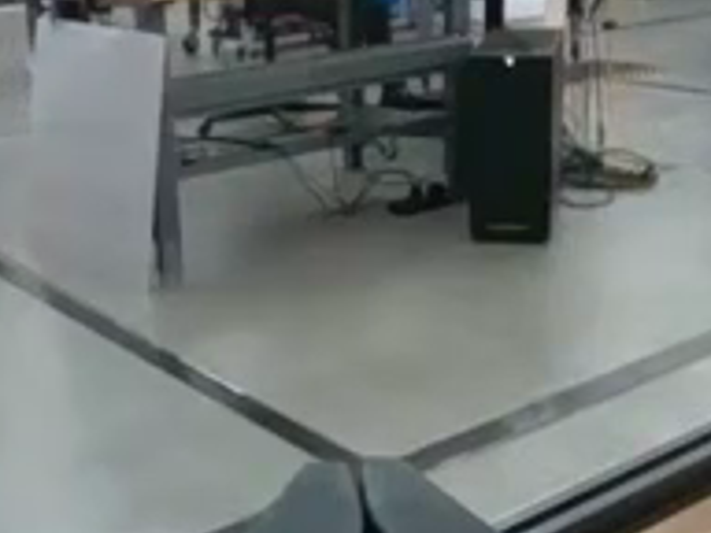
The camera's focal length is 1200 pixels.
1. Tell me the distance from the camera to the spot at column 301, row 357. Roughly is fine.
3.0 m.
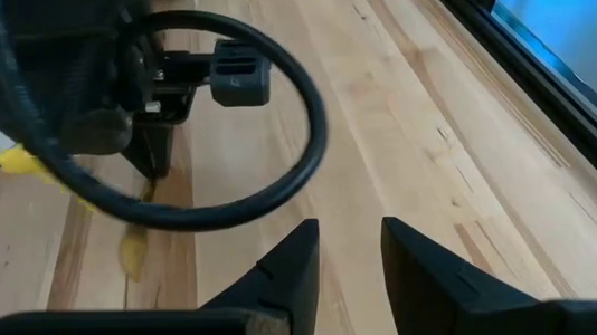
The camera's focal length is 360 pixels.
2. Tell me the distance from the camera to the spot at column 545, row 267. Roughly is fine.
0.2 m.
